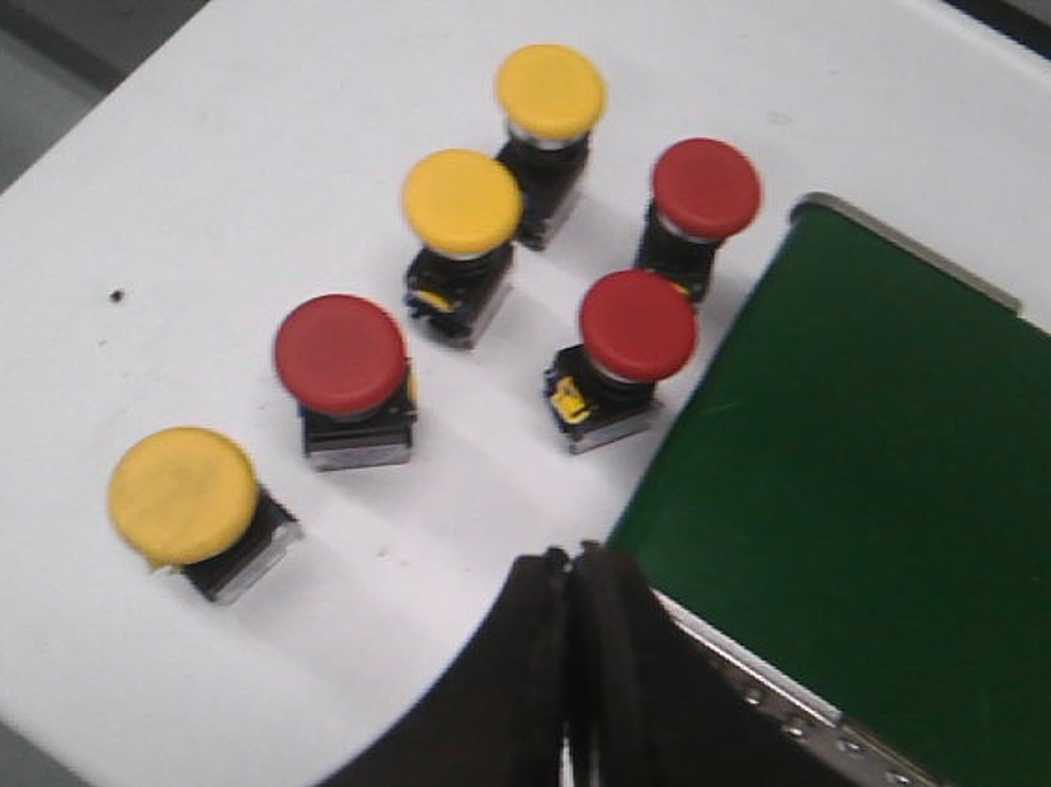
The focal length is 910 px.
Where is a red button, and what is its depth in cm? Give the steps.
Location: (339, 348)
Edge pixels: (276, 365), (402, 344)
Apparent size = √((402 − 276)² + (365 − 344)²) = 128 px
Actual size ≈ 3.7 cm
Depth = focal length × actual size / apparent size = 910 × 3.7 / 128 = 26.3 cm
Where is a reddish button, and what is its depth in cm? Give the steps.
Location: (707, 190)
Edge pixels: (668, 149), (745, 226)
Apparent size = √((745 − 668)² + (226 − 149)²) = 109 px
Actual size ≈ 3.7 cm
Depth = focal length × actual size / apparent size = 910 × 3.7 / 109 = 30.9 cm
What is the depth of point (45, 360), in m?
0.33
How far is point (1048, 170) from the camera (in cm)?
42.5
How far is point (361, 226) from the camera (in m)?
0.37
